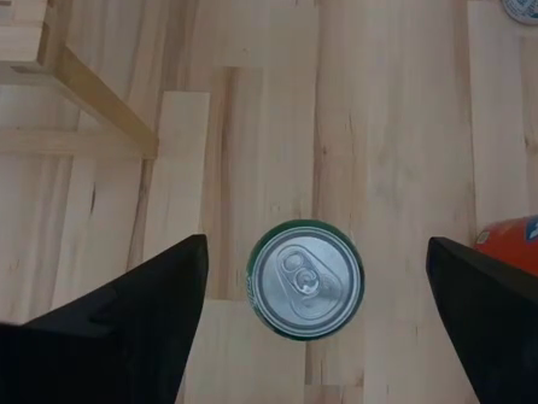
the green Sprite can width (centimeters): 5.9
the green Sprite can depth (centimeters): 19.7
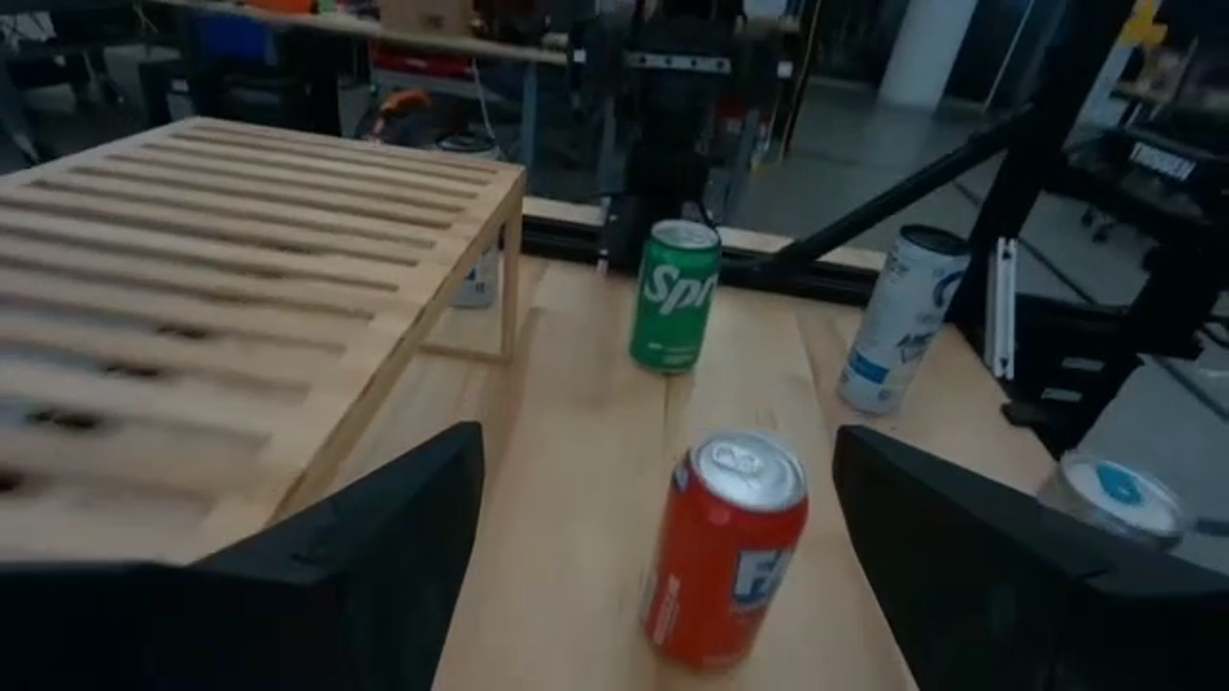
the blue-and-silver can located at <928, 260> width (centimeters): 5.6
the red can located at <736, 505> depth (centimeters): 26.4
